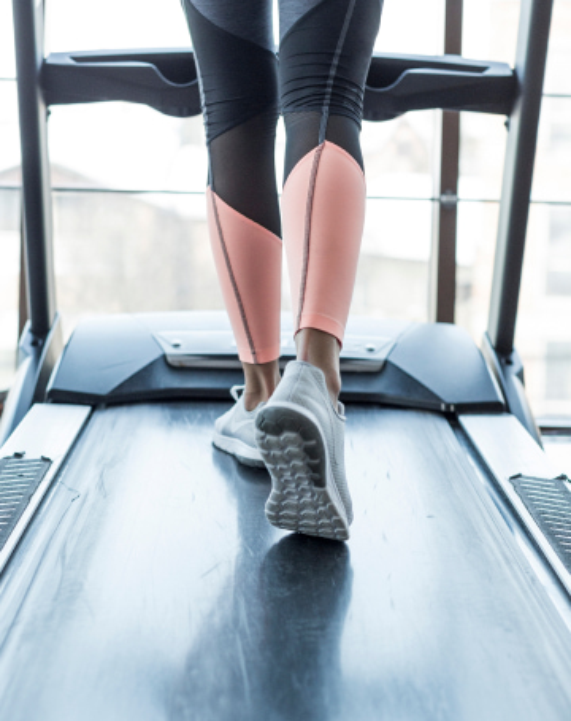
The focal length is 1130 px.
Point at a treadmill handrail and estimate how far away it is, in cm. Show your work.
Pixel: (184, 96)
Endpoints: (42, 77), (513, 86)
Span in the image = √((513 - 42)² + (86 - 77)²) = 471 px
True span ≈ 86.1 cm
Depth = focal length × true span / span in the image = 1130 × 86.1 / 471 = 206.6 cm
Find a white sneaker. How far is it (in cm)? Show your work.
Pixel: (305, 454)
Endpoints: (292, 361), (316, 534)
Span in the image = √((316 - 292)² + (534 - 361)²) = 175 px
True span ≈ 21.6 cm
Depth = focal length × true span / span in the image = 1130 × 21.6 / 175 = 139.5 cm
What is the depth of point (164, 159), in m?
2.90
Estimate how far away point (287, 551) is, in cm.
146.1
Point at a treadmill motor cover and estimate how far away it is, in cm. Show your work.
Pixel: (216, 362)
Endpoints: (61, 359), (489, 372)
Span in the image = √((489 - 61)² + (372 - 359)²) = 428 px
True span ≈ 80.2 cm
Depth = focal length × true span / span in the image = 1130 × 80.2 / 428 = 211.7 cm
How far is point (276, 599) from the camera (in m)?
1.38
